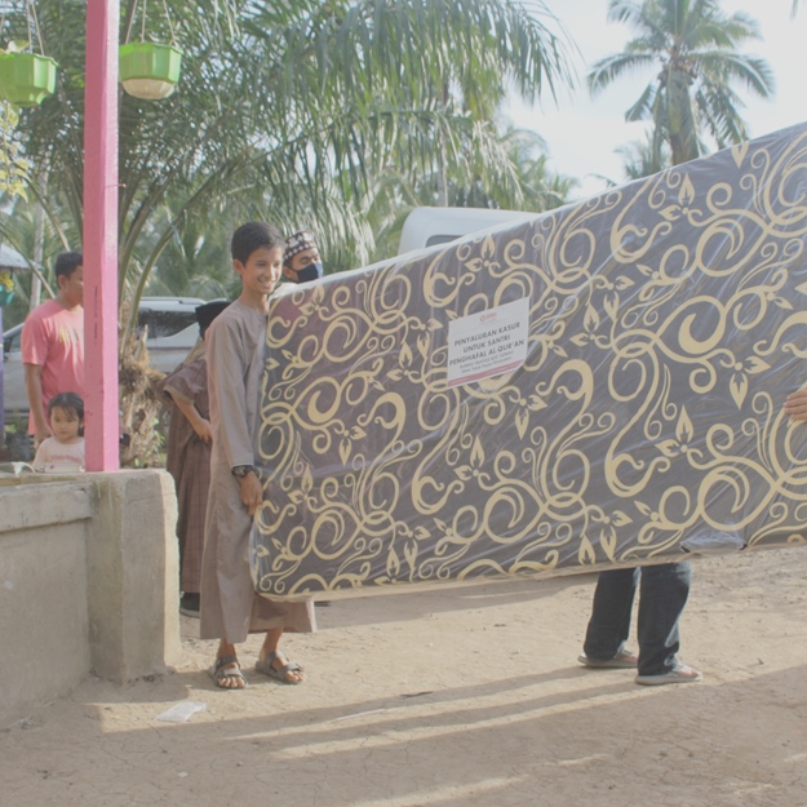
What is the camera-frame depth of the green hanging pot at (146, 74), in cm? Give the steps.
Edges: (118, 70), (180, 70)
True size parallel to the image plane ≈ 31.1 cm
Size in pixels = 180 - 118 = 62 px
Focal length ≈ 1120 px
Depth = focal length · true size / size in pixels = 1120 · 31.1 / 62 = 561.8 cm
